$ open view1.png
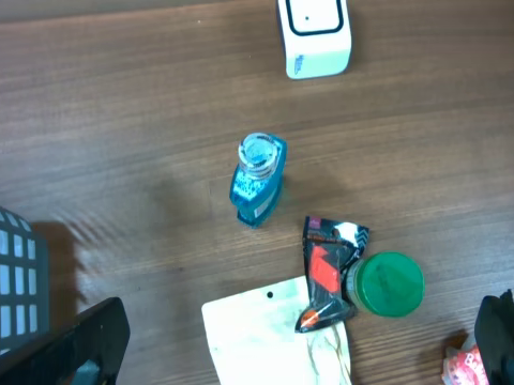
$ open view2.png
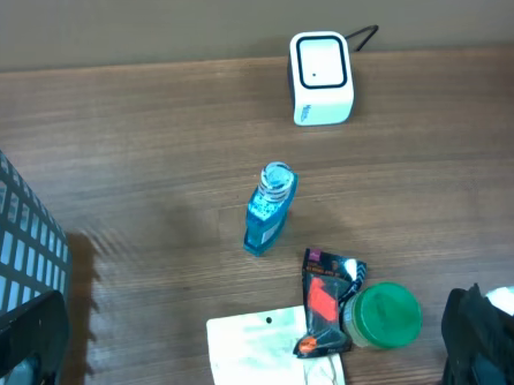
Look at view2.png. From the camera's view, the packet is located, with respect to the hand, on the right.
